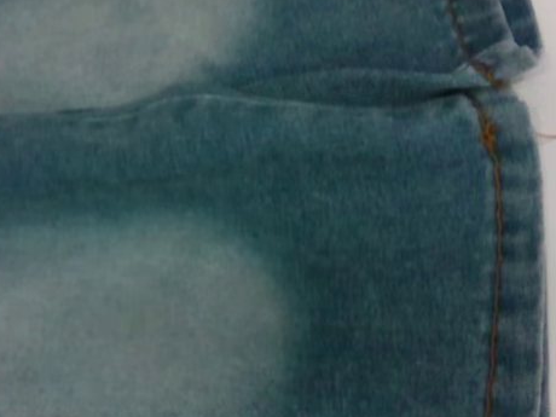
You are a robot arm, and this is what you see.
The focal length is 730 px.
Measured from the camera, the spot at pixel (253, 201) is 26.7cm away.
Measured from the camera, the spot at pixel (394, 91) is 26.1cm away.
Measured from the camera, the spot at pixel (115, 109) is 29.8cm away.
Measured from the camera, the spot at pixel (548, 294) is 23.3cm away.
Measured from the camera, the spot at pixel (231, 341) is 25.6cm away.
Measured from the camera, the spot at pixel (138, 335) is 26.8cm away.
